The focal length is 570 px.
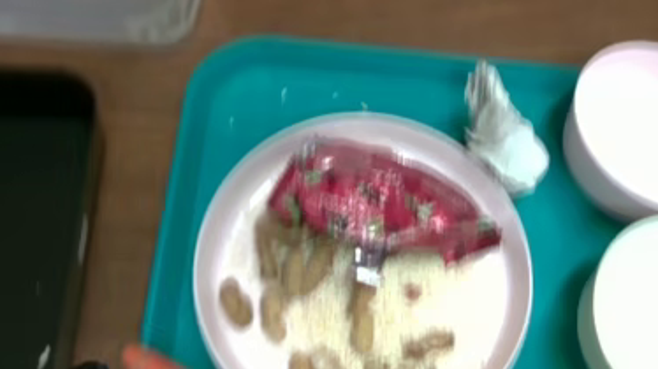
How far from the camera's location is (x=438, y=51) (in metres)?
0.402

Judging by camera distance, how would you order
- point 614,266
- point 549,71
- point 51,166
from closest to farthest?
point 614,266, point 51,166, point 549,71

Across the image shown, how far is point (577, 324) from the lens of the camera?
0.306m

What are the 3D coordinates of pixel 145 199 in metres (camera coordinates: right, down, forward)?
(-0.106, 0.009, 0.347)

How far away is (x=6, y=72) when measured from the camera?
1.090 ft

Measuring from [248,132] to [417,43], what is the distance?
5.43 inches

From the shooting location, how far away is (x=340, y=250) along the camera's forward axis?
0.318 metres

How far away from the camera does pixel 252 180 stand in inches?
13.33

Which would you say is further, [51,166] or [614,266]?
[51,166]

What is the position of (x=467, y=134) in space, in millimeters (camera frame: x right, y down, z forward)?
(83, -30, 337)

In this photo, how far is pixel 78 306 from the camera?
316 millimetres

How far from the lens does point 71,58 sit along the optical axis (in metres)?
0.383

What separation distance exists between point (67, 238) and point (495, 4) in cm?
33.0

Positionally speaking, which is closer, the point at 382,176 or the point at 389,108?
the point at 382,176

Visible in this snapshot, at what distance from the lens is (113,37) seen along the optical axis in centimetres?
38.8

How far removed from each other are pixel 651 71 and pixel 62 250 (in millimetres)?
378

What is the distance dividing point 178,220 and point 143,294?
4.4cm

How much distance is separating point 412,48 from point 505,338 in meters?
0.209

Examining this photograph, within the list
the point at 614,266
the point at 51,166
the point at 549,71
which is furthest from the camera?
the point at 549,71

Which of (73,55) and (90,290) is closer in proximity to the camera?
(90,290)

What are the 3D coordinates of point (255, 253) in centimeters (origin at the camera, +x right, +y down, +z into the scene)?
(-4.0, 3.9, 32.5)

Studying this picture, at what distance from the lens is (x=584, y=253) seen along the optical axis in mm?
341

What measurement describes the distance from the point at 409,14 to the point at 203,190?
195 millimetres
